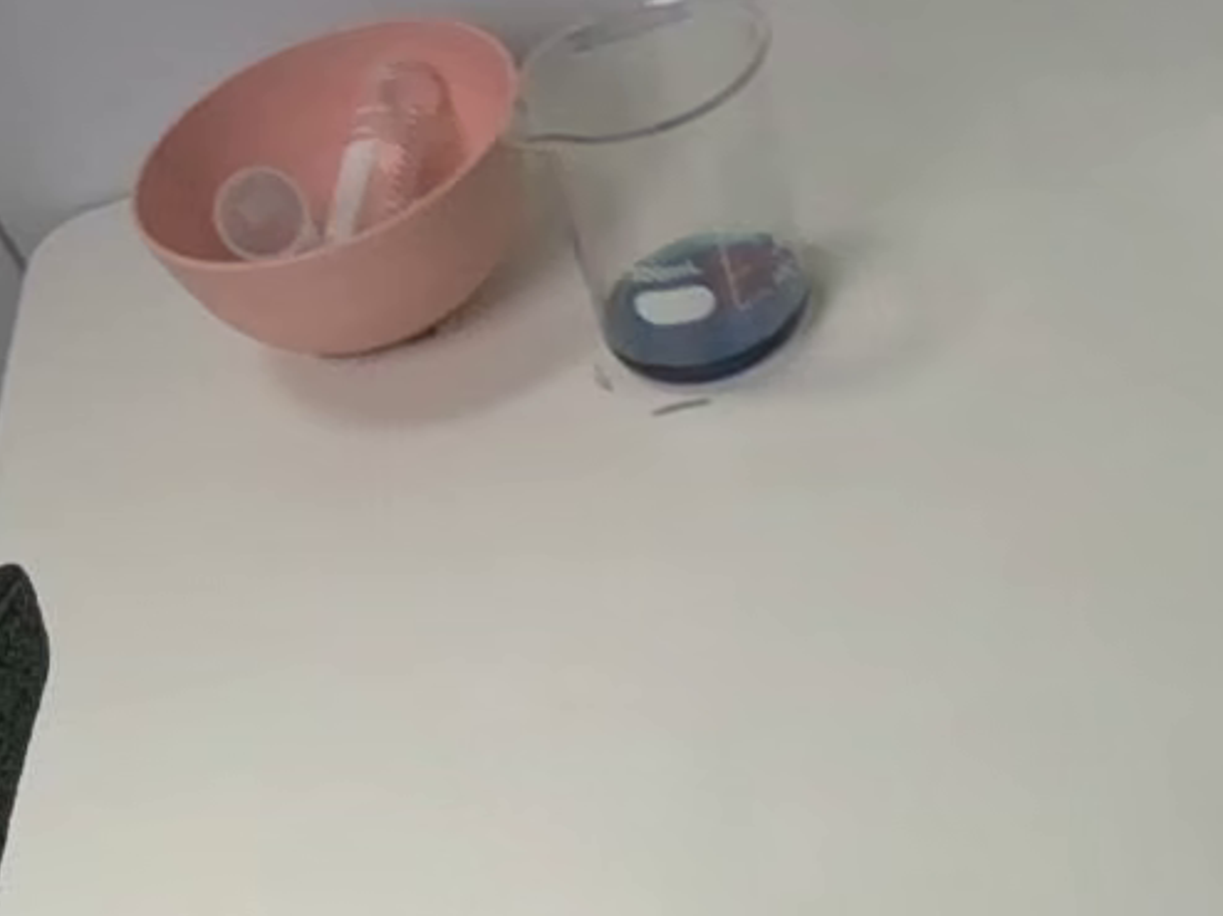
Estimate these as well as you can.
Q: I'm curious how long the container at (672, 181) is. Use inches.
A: 5.2 in end to end.
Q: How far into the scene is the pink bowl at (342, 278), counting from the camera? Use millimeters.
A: Its depth is about 542 mm.
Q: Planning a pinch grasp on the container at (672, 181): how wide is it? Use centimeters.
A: That'd be about 7.4 cm.
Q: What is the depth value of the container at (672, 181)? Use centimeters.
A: Roughly 52.1 cm from the viewpoint.
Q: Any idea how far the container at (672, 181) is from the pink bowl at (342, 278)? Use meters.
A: 0.115 m
